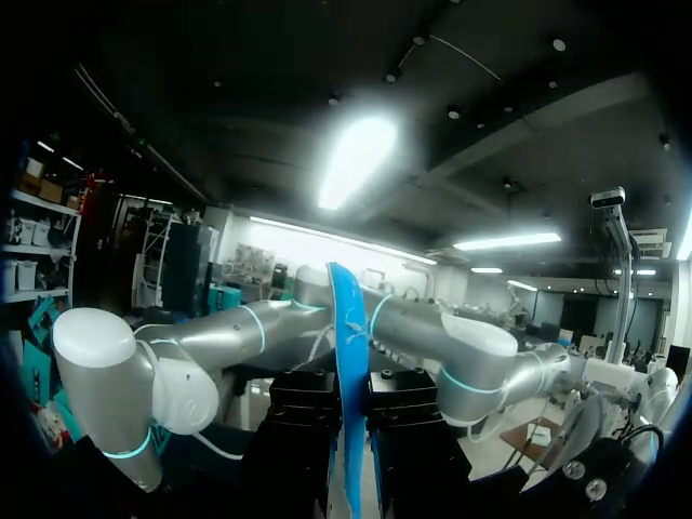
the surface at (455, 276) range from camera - 5.93 metres.
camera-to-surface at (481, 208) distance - 3.55 metres.
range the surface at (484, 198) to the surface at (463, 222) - 1.47 metres.
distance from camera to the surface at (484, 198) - 3.14 metres.
